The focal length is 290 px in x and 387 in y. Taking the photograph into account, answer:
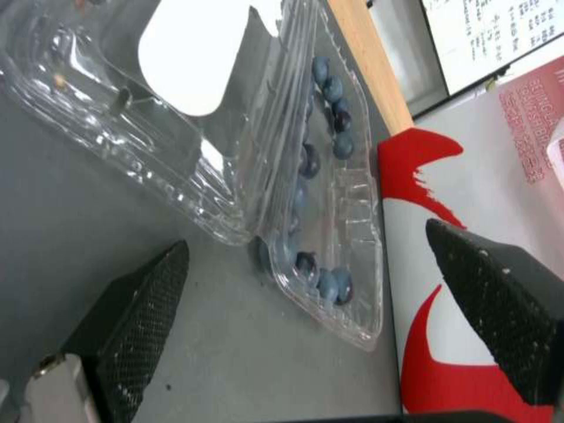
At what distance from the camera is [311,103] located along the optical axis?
23.6cm

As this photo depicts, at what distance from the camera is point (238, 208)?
0.147 m

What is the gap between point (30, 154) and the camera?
0.276ft

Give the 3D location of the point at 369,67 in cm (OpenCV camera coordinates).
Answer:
(14.3, -17.7, 46.0)

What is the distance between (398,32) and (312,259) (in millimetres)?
2992

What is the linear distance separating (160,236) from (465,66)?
3163 mm

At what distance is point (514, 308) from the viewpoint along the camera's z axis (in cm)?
7.5

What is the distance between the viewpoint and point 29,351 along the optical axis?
0.075 metres

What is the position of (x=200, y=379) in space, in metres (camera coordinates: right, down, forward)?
(-0.031, 0.048, 0.111)

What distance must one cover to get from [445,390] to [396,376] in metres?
0.043

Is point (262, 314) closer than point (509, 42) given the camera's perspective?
Yes

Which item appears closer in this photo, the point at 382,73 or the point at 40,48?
the point at 40,48

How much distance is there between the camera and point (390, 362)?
0.877ft

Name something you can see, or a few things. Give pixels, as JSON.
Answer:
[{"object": "white label", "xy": [188, 53]}]

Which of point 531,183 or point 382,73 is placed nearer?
point 531,183

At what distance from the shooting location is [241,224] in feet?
0.476

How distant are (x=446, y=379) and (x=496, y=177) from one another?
0.488 ft

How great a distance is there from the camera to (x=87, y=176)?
95 mm
